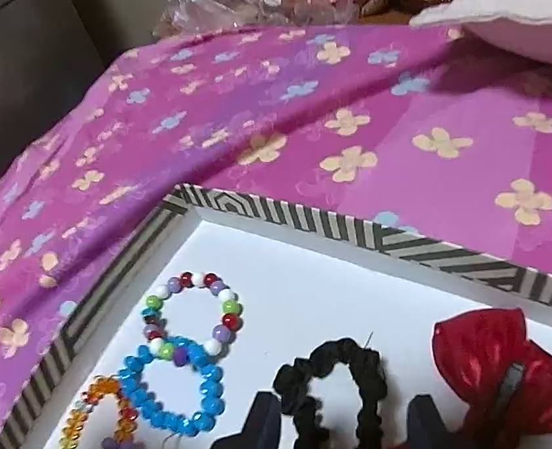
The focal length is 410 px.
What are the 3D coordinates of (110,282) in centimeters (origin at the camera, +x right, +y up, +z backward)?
(-10.7, -3.3, -24.3)

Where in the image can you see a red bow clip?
(509,377)

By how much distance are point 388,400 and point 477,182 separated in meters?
0.16

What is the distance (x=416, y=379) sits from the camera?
0.17 metres

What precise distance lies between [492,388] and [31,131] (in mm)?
1382

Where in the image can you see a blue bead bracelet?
(177,389)

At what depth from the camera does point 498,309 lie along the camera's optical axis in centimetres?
16.6

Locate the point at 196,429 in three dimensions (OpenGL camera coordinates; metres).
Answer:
(-0.043, -0.100, -0.181)

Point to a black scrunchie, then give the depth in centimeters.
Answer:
[337, 411], 16.8 centimeters

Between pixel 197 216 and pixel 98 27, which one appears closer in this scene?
pixel 197 216

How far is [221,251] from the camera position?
266 mm

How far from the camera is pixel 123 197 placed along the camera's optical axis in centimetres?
32.6

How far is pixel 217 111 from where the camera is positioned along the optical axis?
0.44m

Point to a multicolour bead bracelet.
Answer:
(196, 311)

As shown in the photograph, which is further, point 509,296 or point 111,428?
point 111,428

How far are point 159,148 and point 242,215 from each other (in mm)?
208

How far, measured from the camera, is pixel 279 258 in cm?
24.5

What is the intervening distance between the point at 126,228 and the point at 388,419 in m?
0.25

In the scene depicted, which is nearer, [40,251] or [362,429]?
[362,429]

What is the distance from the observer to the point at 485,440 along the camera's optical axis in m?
0.12

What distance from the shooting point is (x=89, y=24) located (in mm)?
1416
